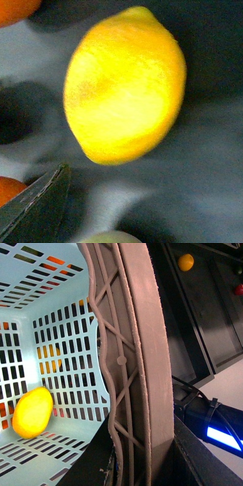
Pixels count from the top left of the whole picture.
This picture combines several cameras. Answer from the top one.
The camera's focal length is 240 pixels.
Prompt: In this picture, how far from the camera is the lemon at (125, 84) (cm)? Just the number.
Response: 11.3

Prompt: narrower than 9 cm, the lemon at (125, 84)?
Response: Yes

